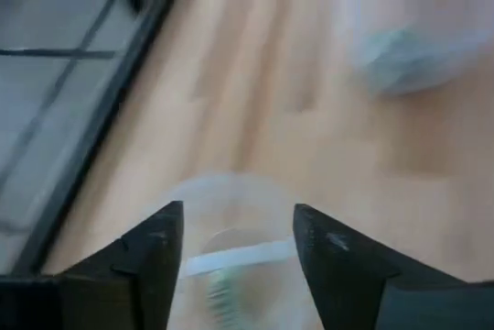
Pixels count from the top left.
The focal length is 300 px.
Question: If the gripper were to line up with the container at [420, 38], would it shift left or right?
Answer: The answer is right.

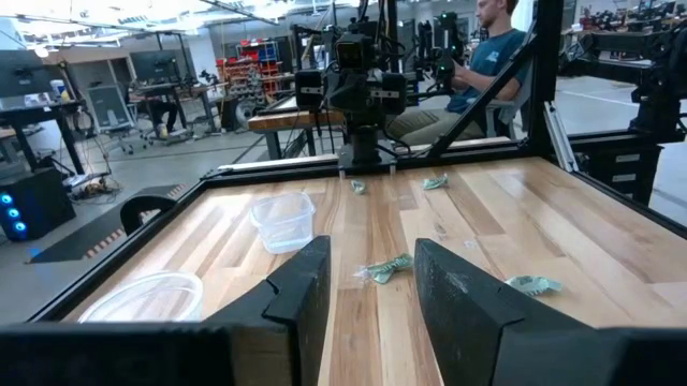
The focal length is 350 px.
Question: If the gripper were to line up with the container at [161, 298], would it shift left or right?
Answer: The answer is left.

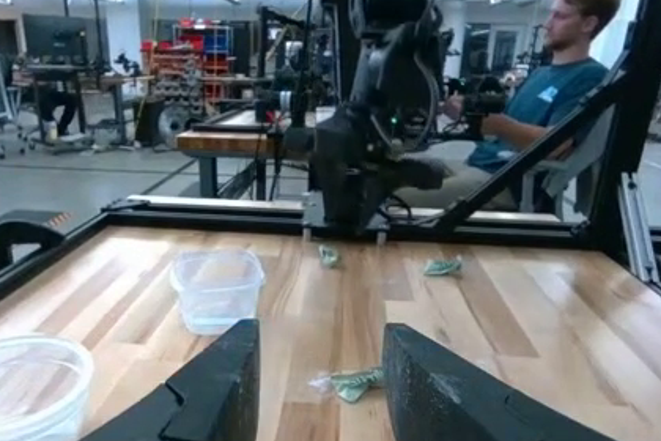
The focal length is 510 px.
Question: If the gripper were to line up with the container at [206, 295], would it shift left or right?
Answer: The answer is left.

